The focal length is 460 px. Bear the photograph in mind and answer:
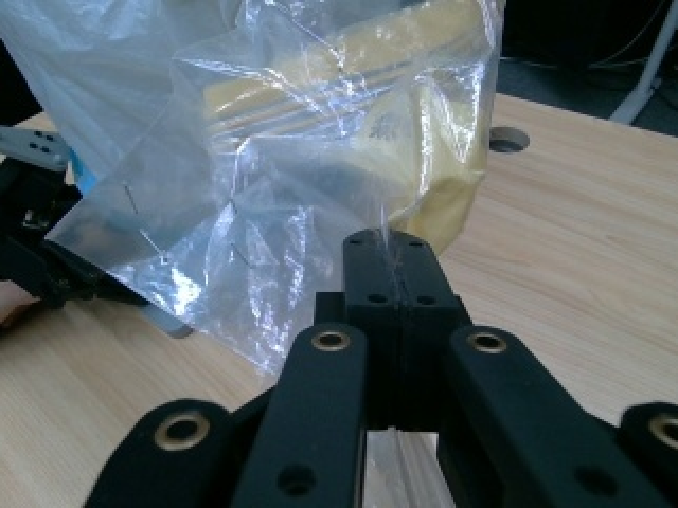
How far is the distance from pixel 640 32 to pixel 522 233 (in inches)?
68.92

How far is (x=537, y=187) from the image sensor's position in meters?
0.42

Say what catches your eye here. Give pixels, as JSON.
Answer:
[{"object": "clear bag", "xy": [246, 242]}, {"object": "yellow bag", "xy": [437, 138]}]

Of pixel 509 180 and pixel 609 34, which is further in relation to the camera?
pixel 609 34

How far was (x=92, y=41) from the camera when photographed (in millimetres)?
181

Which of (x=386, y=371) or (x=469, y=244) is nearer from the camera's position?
(x=386, y=371)

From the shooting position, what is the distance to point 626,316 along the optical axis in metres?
0.32

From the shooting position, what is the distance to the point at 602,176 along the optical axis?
1.378 ft

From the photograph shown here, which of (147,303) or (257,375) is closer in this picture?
(257,375)

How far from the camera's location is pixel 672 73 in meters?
1.72

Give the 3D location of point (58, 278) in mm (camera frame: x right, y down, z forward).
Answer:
(-183, 16, 300)

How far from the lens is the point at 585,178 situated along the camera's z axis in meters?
0.42

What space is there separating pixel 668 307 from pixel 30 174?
0.45m

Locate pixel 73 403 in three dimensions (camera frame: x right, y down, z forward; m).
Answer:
(-0.183, 0.103, 0.316)

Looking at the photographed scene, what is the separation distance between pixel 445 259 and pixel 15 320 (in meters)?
0.35

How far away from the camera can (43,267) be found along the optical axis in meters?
0.30

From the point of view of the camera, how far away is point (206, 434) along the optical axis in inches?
2.23

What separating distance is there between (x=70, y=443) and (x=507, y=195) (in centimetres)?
38.8
